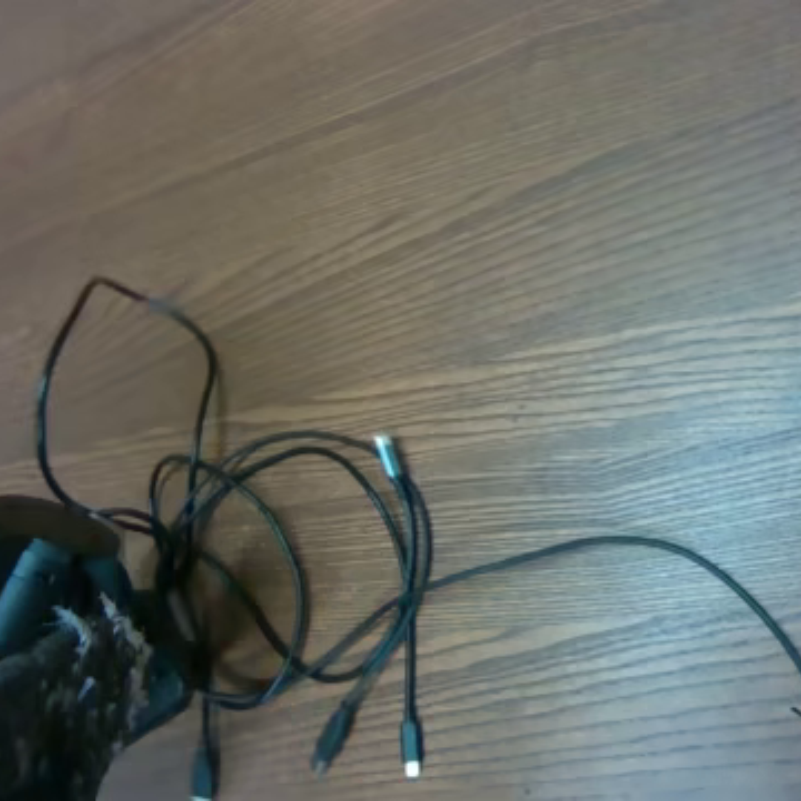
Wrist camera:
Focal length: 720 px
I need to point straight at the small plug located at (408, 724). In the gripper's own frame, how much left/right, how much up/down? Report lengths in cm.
5.6 centimetres to the left, 28.7 centimetres down

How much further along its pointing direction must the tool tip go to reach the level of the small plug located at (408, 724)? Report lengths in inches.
around 9.4 inches

